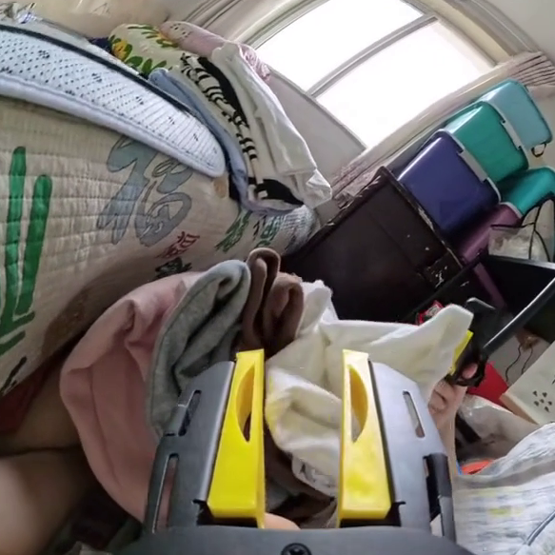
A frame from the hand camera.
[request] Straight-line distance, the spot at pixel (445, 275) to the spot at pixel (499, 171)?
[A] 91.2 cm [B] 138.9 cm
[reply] A
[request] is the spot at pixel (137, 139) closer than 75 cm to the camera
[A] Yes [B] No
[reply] A
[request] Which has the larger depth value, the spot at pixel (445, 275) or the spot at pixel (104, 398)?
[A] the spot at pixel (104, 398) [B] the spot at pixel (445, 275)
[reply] B
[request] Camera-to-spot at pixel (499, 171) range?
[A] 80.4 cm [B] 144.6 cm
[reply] B
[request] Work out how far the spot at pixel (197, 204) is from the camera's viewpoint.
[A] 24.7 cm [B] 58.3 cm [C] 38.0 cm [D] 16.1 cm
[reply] B
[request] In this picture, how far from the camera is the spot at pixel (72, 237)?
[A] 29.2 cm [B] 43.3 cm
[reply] A
